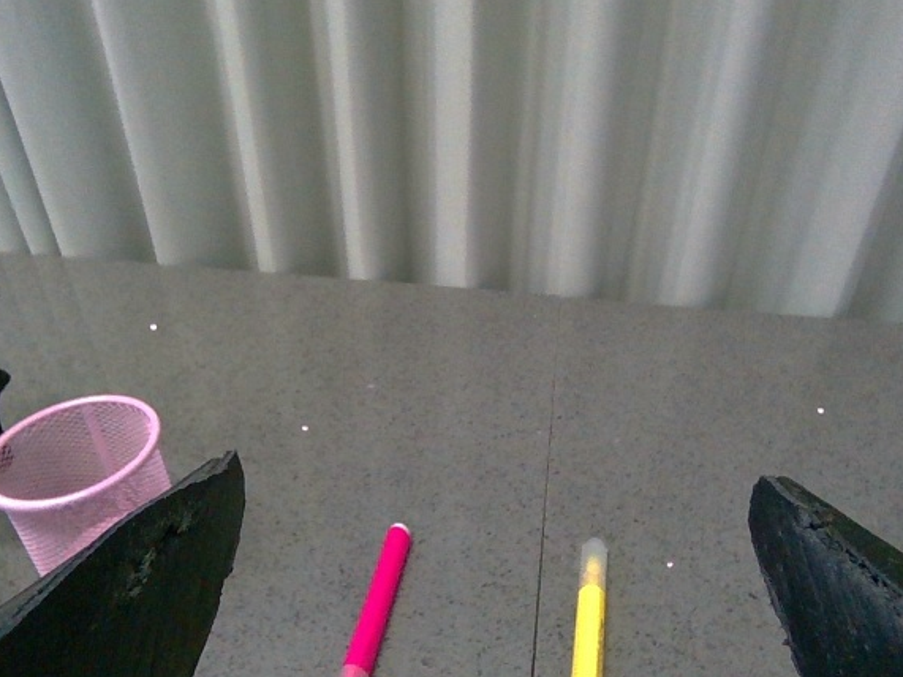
(1) How much should the hand move in the plane perpendicular to the gripper's axis to point right at the pink pen (inches)?
Solution: Move 2.0 in left and 9.1 in down to align with the pink pen.
(2) From fingertips to the cup, what's the distance (inches)?
Solution: Approximately 14.4 in.
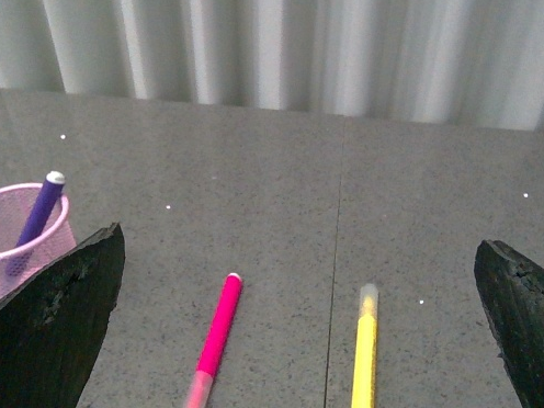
(3) How much should the hand move in the plane perpendicular to the gripper's axis to point right at the pink pen (inches)?
Solution: Move 1.9 in left and 9.0 in down to align with the pink pen.
(4) From fingertips to the cup, what's the distance (inches)?
Solution: Approximately 14.4 in.
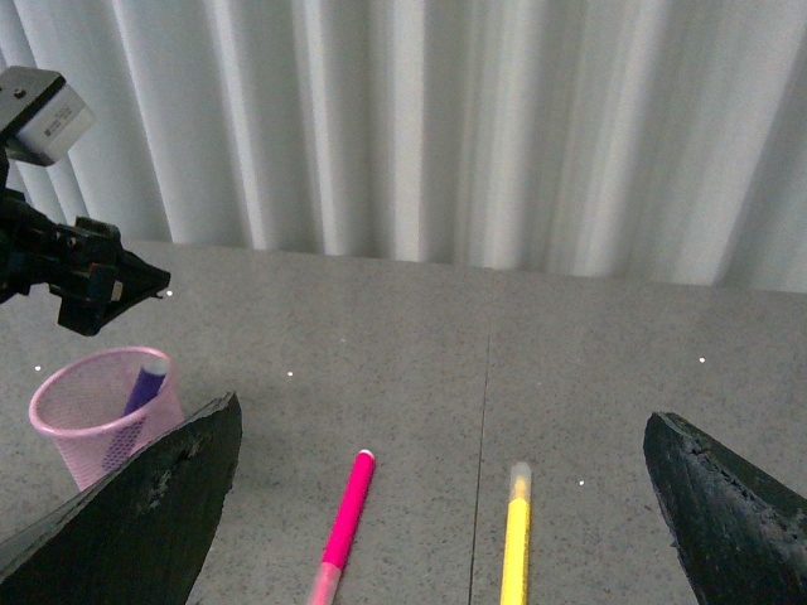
(5) How much should the hand move in the plane perpendicular to the gripper's axis to point right at the pink pen located at (347,511) (inches)?
Solution: Move 1.9 in left and 9.0 in down to align with the pink pen located at (347,511).
